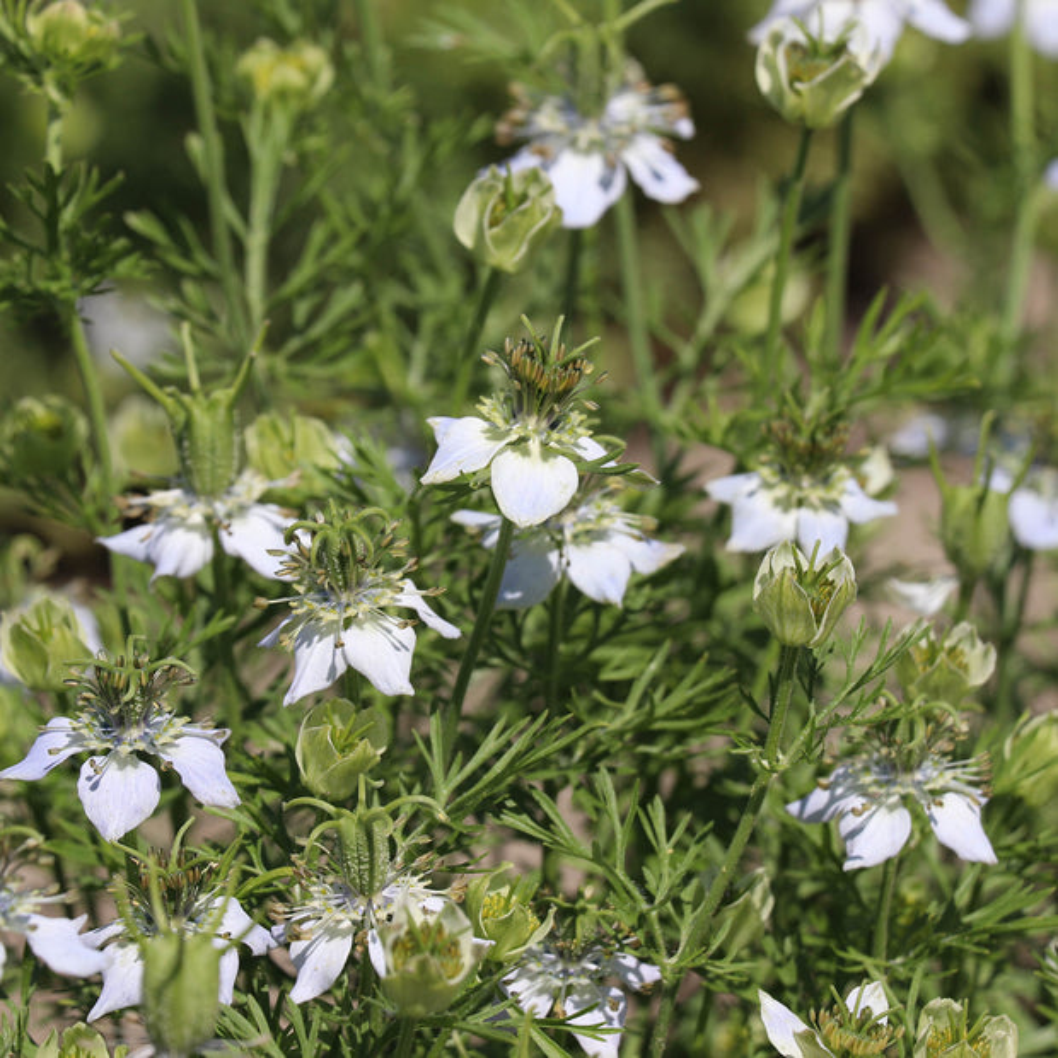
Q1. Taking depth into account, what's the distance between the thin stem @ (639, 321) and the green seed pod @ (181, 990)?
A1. Around 8 inches.

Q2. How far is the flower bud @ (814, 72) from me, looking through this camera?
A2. Around 13 inches.

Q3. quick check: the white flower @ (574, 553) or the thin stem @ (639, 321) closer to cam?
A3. The white flower.

